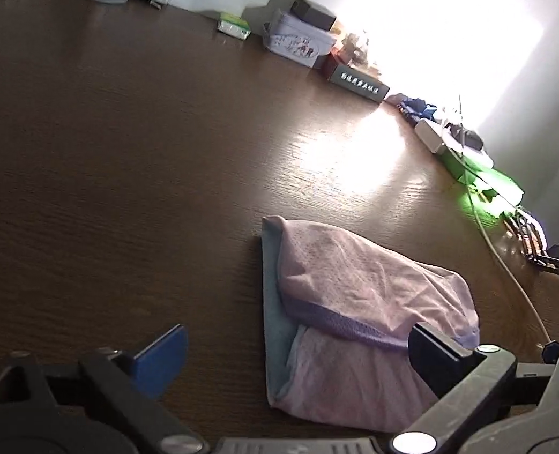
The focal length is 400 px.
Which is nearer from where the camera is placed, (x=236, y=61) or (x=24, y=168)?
(x=24, y=168)

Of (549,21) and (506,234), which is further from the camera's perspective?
(549,21)

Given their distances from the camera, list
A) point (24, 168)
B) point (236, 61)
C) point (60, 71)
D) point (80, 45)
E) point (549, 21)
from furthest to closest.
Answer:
point (549, 21) > point (236, 61) > point (80, 45) > point (60, 71) > point (24, 168)

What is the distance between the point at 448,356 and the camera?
0.364 ft

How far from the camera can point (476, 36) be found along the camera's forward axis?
66.2 cm

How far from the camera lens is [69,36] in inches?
14.24

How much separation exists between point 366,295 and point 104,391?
7.19 inches

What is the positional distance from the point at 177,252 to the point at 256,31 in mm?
542

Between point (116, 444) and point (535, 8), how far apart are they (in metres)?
0.92

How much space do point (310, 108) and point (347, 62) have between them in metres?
0.19

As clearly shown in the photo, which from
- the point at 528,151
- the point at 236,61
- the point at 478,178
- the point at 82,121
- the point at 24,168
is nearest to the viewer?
the point at 24,168

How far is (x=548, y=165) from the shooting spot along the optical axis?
887 mm

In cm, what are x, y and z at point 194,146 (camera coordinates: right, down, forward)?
(-6.8, -6.5, 31.3)

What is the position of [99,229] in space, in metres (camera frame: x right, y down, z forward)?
(-0.103, 0.001, 0.213)

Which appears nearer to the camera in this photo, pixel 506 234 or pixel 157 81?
pixel 157 81

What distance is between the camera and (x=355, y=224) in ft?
1.09

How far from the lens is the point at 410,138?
583 millimetres

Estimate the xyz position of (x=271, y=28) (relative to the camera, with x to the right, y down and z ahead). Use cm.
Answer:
(-1.6, -32.2, 59.3)

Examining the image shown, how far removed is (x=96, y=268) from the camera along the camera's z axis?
0.20 m

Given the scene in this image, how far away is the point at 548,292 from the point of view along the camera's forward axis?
1.429ft

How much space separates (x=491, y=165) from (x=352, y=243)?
19.49 inches

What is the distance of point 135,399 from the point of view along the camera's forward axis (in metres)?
0.07

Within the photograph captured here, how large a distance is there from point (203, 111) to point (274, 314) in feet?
0.72
